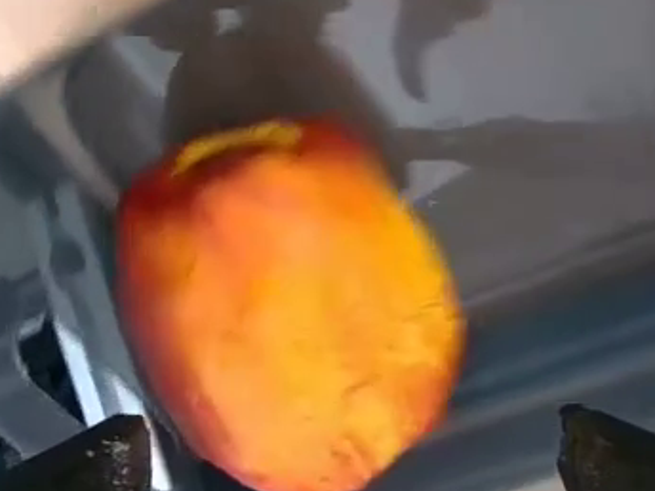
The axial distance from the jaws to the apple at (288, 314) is 1.9cm.
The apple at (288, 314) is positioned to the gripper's left.
